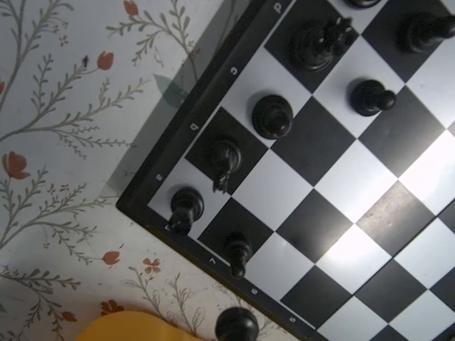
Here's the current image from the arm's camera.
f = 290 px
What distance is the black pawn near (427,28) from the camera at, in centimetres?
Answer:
12.2 centimetres
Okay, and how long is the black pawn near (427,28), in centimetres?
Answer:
2.2 centimetres
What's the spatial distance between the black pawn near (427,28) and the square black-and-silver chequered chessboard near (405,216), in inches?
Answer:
3.4 inches
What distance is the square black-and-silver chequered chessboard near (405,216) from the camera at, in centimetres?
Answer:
16.2 centimetres
